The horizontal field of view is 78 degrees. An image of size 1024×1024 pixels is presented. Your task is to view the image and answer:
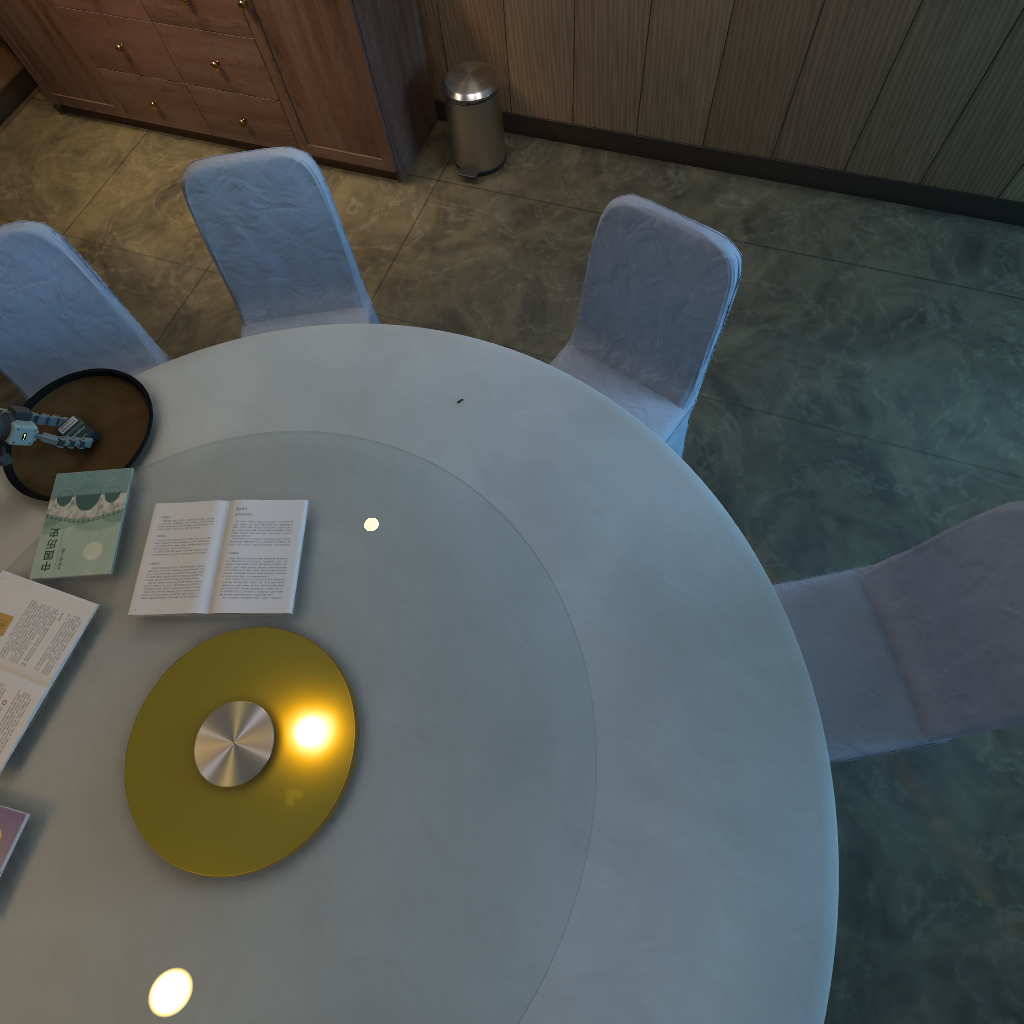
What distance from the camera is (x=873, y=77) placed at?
2.319 metres

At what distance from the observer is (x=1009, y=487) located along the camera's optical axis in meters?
2.163

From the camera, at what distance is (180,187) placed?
305.7cm

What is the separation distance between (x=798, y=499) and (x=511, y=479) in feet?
4.073

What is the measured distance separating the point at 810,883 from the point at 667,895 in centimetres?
25.0

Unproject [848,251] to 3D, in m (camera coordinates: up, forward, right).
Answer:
(1.076, 2.614, 1.390)

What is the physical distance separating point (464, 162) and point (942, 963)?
332.9 centimetres

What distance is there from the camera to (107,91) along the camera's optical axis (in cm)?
306.3

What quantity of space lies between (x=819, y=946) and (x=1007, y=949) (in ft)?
3.489

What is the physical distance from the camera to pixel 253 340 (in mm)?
1679

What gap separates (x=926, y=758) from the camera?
1855mm

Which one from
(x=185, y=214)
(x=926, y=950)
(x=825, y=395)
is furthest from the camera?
(x=185, y=214)

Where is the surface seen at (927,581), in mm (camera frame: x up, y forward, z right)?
(-158, 1440, 945)

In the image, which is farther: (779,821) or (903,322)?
(903,322)

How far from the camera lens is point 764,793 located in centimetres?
117.0

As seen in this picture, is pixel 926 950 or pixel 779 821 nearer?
pixel 779 821

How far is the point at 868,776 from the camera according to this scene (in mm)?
1847

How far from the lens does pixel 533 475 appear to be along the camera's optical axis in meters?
1.463

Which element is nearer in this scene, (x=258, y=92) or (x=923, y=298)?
(x=923, y=298)

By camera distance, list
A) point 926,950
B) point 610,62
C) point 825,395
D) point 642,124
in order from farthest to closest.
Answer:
1. point 642,124
2. point 610,62
3. point 825,395
4. point 926,950

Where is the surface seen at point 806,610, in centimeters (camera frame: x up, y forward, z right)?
(-24.6, 157.9, 73.5)

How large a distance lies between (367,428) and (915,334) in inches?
84.80

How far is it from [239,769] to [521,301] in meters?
2.051
